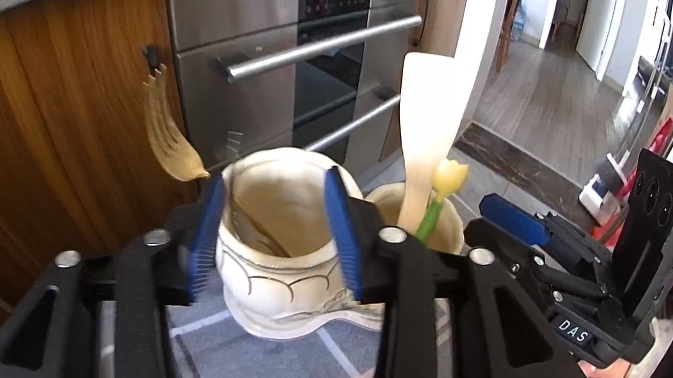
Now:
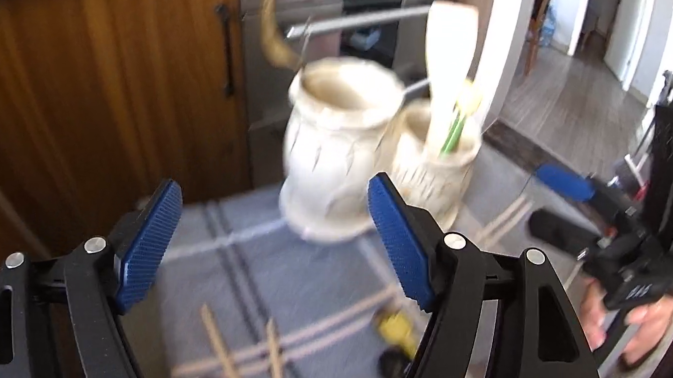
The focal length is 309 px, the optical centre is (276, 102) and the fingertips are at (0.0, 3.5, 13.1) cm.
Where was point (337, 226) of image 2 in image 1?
[290, 326]
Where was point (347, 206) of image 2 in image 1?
[298, 318]
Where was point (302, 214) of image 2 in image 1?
[248, 316]
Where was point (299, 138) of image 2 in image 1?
[226, 262]
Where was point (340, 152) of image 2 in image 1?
[277, 288]
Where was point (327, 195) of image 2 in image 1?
[271, 314]
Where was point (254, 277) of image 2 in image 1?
[202, 375]
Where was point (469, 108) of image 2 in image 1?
[446, 188]
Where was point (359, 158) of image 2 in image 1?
[302, 291]
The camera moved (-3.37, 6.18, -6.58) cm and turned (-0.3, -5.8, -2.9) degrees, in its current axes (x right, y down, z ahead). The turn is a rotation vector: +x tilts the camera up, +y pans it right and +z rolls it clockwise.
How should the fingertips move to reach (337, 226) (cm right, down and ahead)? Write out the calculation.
In image 1: (290, 326)
Lens distortion: too large to triangulate
Depth ≈ 26.0 cm
Right of the camera ≈ 5.6 cm
Down from the camera ≈ 11.3 cm
Offset = (right, down, depth) − fingertips = (5.6, 11.3, 26.0) − (0.0, 3.5, 13.1) = (5.6, 7.8, 12.9) cm
Is that point where the fingertips would close? no
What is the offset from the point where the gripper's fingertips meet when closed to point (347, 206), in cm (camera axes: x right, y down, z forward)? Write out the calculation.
In image 1: (298, 318)
Lens distortion: too large to triangulate
Depth ≈ 23.4 cm
Right of the camera ≈ 5.7 cm
Down from the camera ≈ 8.4 cm
Offset = (right, down, depth) − fingertips = (5.7, 8.4, 23.4) − (0.0, 3.5, 13.1) = (5.7, 4.9, 10.3) cm
Is that point where the fingertips would close? no
